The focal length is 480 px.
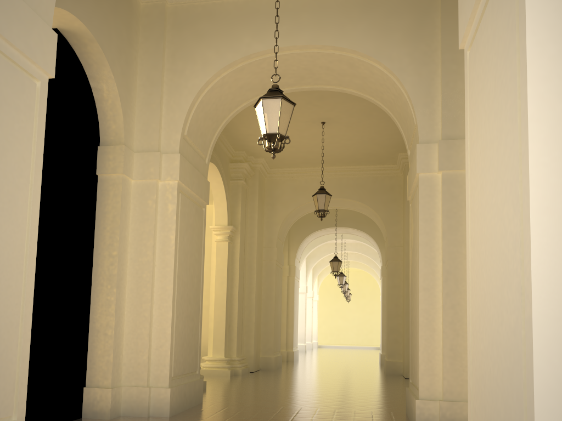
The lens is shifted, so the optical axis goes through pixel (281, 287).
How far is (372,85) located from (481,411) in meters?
6.29

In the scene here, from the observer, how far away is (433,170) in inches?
265

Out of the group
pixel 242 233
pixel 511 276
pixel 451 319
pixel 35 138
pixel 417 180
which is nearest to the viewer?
pixel 511 276

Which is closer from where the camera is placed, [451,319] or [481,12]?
[481,12]

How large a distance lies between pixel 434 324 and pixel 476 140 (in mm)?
3679

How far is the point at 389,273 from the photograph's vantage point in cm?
1511

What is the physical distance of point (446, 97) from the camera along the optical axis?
6738 mm

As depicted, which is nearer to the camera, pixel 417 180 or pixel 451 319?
pixel 451 319

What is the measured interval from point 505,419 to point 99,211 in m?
6.28

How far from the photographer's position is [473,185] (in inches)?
134

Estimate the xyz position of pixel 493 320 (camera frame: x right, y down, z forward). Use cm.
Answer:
(126, 20, 285)

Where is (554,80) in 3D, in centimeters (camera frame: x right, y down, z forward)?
(130, -98, 228)

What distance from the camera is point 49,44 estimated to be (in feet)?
14.2

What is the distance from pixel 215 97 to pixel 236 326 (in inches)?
290

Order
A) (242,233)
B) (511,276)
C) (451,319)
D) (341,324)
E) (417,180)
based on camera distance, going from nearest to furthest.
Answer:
(511,276), (451,319), (417,180), (242,233), (341,324)

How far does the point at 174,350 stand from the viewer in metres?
7.34

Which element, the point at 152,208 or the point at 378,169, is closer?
the point at 152,208

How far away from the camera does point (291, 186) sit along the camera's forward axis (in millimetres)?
15902

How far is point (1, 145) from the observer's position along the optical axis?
3814mm

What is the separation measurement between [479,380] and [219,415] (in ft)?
16.0

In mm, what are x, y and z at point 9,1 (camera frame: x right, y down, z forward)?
(-2166, -2278, 3828)

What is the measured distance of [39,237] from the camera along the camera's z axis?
5980 millimetres

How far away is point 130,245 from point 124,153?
4.51 feet
